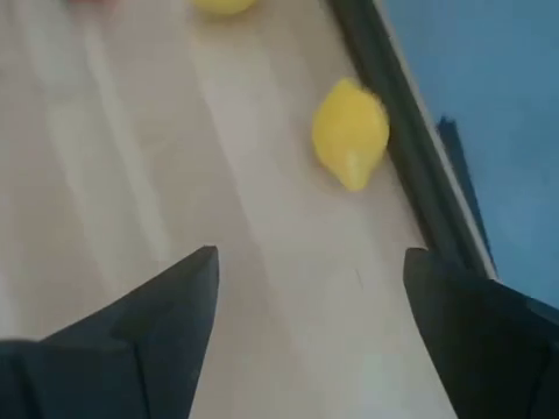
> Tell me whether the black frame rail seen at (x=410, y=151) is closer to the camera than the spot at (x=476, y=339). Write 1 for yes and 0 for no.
0
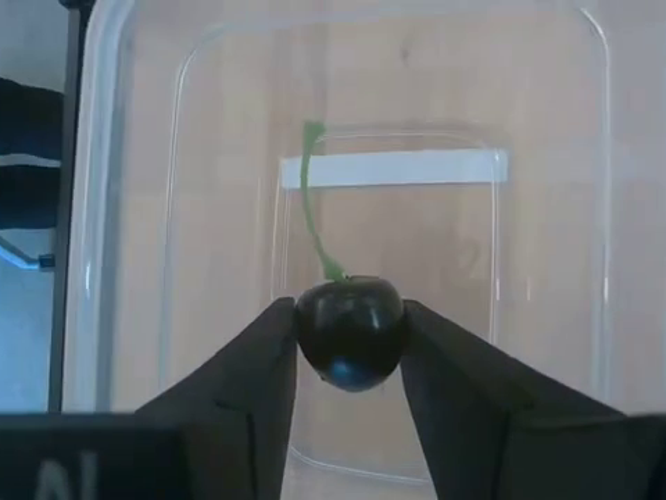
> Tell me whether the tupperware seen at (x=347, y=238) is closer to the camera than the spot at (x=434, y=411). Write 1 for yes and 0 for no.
0
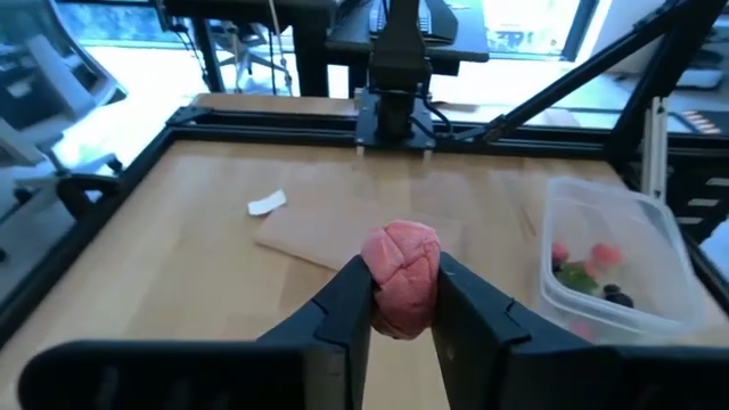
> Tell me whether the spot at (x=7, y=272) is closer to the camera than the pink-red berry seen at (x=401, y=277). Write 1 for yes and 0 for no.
0
